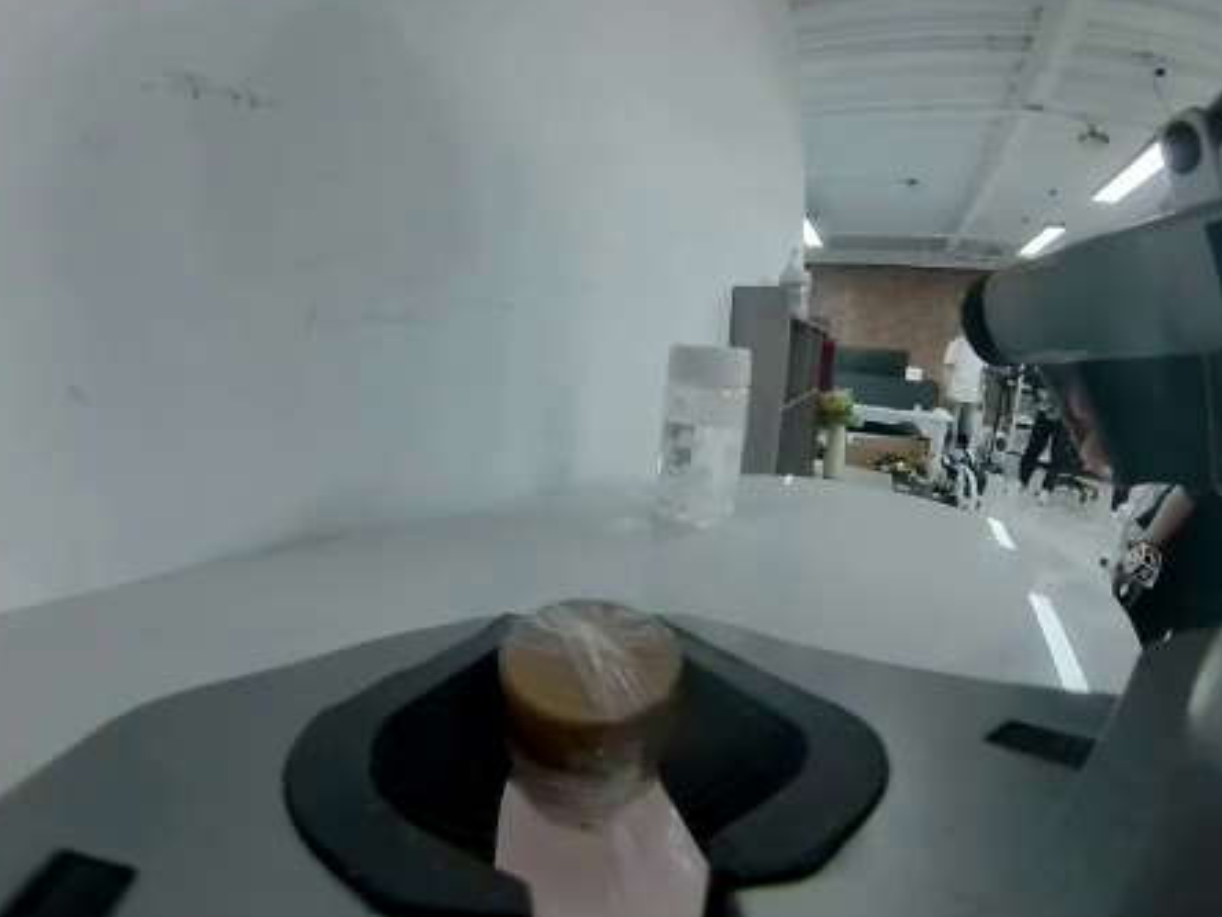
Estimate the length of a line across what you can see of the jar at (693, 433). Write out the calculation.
Actual span ~ 6.6 cm
Edge pixels: (660, 431), (743, 438)
Span in the image = sqrt((743 - 660)**2 + (438 - 431)**2) = 83 px
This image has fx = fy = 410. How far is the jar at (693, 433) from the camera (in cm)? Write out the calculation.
Depth = focal length * actual span / span in the image = 410 * 6.6 / 83 = 32.6 cm
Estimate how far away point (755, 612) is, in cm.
20.9
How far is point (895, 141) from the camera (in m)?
2.52
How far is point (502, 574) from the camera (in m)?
0.26
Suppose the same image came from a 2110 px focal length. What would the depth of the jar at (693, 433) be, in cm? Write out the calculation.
Depth = focal length * actual span / span in the image = 2110 * 6.6 / 83 = 167.8 cm
